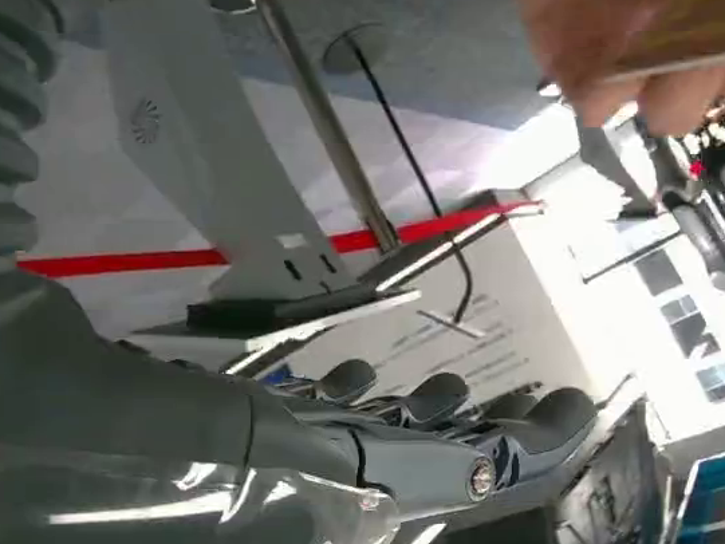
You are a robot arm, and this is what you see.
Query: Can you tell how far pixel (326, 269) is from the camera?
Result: 1.15 metres
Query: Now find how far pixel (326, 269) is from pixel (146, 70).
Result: 0.54 metres
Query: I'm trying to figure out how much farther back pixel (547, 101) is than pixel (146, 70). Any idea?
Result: 2.82 metres
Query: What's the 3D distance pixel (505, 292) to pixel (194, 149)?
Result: 4.74 metres
